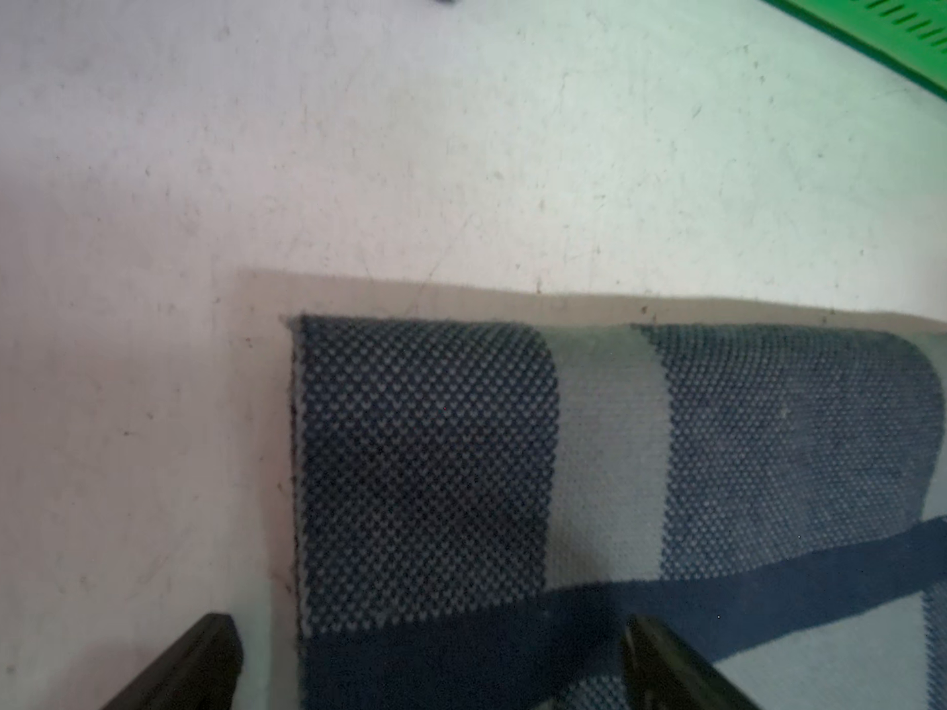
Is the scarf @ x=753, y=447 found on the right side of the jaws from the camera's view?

Yep.

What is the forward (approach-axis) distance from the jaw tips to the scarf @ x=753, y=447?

1.1 inches.

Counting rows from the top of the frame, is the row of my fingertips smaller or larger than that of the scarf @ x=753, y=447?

Larger.

